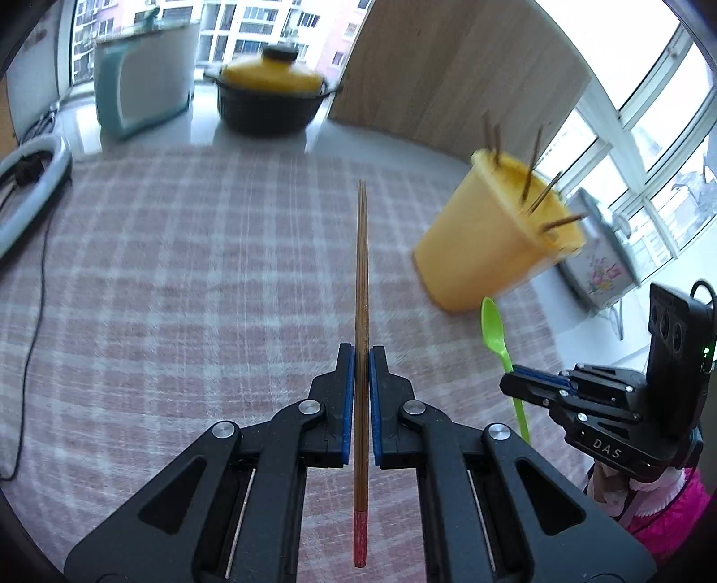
### Does the gap between the lens and the spot at pixel (233, 363) exceed 10cm?
Yes.

### What's the distance from my viewpoint to the spot at pixel (204, 218)? A rough figure will do. Reply in plain English.
The range from the camera to the spot at pixel (204, 218) is 23cm.

### How far into the scene is the spot at pixel (430, 186), counting from the camera? A rough figure will do. Reply in plain English.
In this image, the depth of the spot at pixel (430, 186) is roughly 41cm.

### Camera-to-spot at pixel (547, 403) range? A rough figure will do. Reply in plain English.
In camera coordinates, the spot at pixel (547, 403) has a depth of 14cm.

### What's the range from the camera to the spot at pixel (297, 239)? A rough figure will do. Reply in plain English.
The spot at pixel (297, 239) appears at a camera distance of 26cm.

### The spot at pixel (148, 290) is how far from the camera? A rough figure will do. Reply in plain English.
In camera coordinates, the spot at pixel (148, 290) has a depth of 18cm.

### Tell me how far it is between the spot at pixel (148, 290) and the spot at pixel (233, 363). A rough figure will do. Reply in plain English.
The direct distance between the spot at pixel (148, 290) and the spot at pixel (233, 363) works out to 10cm.

